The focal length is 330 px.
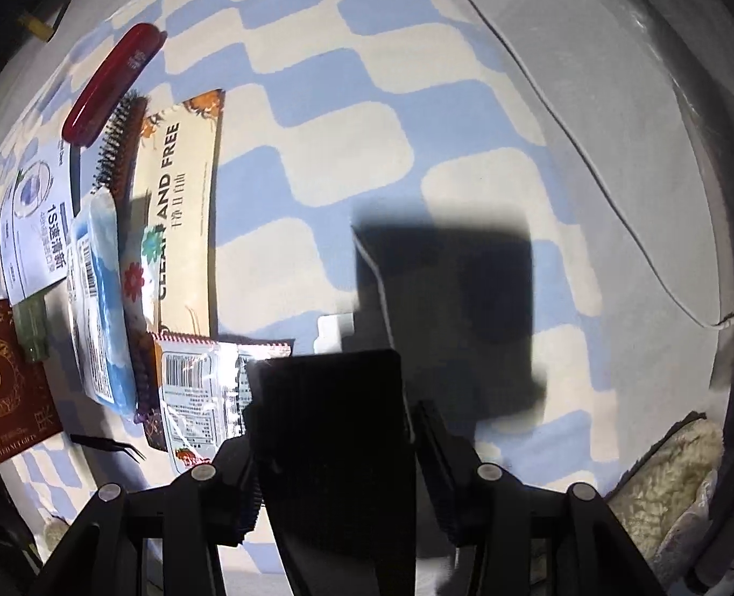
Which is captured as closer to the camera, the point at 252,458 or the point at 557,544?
the point at 557,544

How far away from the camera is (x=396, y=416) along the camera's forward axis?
0.272ft

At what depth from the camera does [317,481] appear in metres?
0.079

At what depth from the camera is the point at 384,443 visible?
0.081 m

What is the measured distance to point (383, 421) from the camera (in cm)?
8.2

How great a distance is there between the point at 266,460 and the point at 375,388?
3.6 cm

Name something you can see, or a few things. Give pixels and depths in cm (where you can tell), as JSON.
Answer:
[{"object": "black carton", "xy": [342, 482], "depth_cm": 7.9}, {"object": "snack packet", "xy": [202, 390]}]

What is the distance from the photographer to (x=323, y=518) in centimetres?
7.8

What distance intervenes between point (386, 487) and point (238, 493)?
40 mm

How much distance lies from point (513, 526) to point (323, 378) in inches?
2.29

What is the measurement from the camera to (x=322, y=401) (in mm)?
81

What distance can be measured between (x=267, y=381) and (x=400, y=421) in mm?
36

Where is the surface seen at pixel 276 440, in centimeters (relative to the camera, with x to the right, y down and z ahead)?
(-2.4, 3.8, 7.9)

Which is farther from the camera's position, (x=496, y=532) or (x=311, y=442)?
(x=311, y=442)

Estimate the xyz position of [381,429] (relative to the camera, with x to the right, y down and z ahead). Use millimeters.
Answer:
(4, 34, 82)

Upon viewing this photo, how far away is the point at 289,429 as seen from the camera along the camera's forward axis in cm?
8.0

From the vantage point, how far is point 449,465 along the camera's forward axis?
0.255 feet
